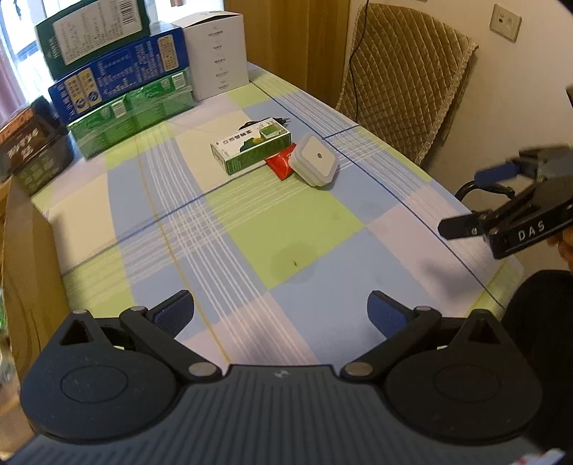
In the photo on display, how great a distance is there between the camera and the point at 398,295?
27.3 centimetres

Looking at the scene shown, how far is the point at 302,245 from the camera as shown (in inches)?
12.48

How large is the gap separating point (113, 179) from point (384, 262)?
44.6 centimetres

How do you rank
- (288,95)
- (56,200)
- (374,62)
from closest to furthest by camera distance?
(56,200) < (288,95) < (374,62)

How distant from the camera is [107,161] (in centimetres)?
42.7

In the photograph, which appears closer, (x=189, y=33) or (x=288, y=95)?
(x=189, y=33)

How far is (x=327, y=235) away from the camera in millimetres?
324

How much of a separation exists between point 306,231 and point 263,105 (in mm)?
316

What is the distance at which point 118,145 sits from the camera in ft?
1.482

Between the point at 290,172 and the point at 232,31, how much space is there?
35.2 centimetres

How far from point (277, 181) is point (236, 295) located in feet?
0.577

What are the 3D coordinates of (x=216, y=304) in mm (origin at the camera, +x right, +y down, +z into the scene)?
(-70, 83, 275)

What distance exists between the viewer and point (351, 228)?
0.329 m

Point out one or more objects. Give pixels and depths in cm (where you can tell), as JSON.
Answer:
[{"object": "square white night light", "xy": [314, 165], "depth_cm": 34.4}, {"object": "green-and-white small box", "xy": [251, 150], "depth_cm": 37.9}, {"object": "white carton", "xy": [218, 54], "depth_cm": 46.5}, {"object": "red packet", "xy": [281, 165], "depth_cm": 38.1}, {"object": "dark box", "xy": [32, 150]}]

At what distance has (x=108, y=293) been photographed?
11.02 inches

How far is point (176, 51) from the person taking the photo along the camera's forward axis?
15.64 inches

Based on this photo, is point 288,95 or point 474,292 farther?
point 288,95

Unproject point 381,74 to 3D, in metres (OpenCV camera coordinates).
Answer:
(0.334, -0.509, 0.738)
